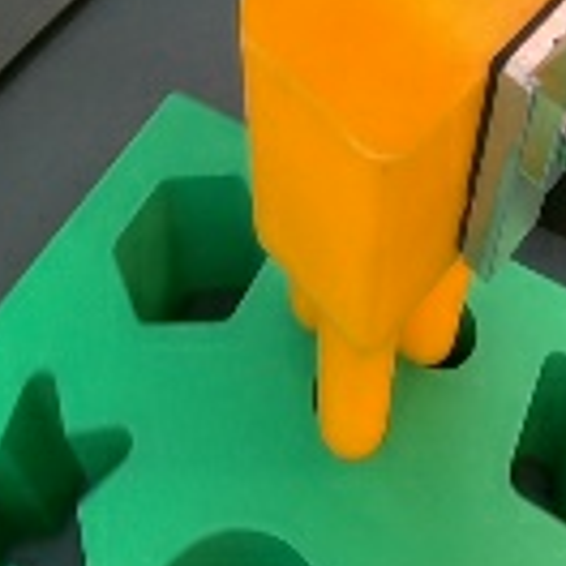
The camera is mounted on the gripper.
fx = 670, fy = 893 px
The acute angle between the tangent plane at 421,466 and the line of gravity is 89°.
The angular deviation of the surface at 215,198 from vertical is 2°.
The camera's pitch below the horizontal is 51°.
